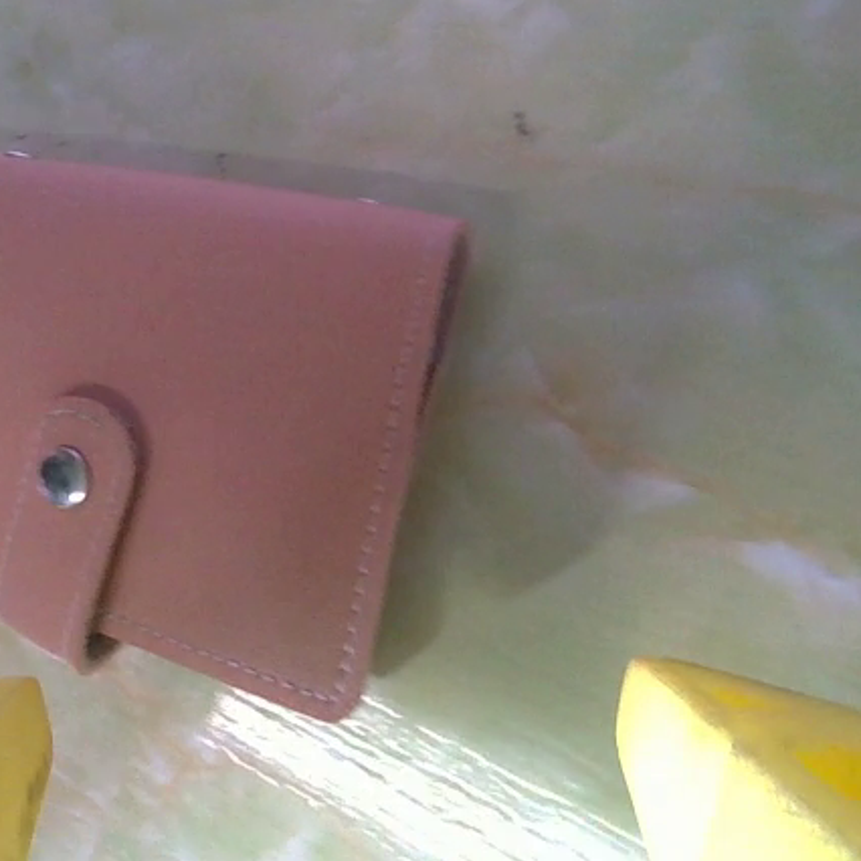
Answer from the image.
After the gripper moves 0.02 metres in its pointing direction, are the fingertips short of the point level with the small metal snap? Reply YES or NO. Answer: YES
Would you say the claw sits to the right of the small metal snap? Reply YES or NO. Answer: YES
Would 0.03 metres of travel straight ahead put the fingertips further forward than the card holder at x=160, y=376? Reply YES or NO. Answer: NO
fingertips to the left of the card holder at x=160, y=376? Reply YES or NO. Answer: NO
